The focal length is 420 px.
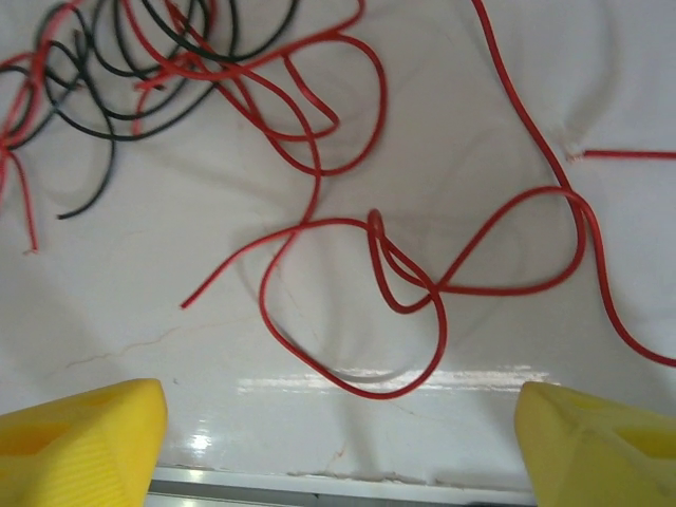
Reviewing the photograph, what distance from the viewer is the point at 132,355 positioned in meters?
0.25

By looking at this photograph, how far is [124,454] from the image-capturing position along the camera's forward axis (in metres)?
0.08

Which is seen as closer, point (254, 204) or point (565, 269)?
point (565, 269)

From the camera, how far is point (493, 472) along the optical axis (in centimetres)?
19.3

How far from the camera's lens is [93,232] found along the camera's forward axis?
10.11 inches

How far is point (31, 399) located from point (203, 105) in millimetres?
236

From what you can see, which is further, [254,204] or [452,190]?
[254,204]

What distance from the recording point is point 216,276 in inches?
8.70

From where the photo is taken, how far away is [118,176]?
248 millimetres

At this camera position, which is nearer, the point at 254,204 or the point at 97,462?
the point at 97,462

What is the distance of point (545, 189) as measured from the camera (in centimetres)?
17.7

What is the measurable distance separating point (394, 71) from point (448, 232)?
0.262ft

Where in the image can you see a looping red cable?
(407, 306)

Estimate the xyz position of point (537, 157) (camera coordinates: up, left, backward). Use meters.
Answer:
(0.041, -0.087, -0.178)

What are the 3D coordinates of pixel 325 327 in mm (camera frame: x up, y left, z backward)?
(-38, 5, -214)

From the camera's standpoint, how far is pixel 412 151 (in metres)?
0.19

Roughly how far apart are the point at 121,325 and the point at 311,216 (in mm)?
142

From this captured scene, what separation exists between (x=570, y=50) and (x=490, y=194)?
0.07 metres
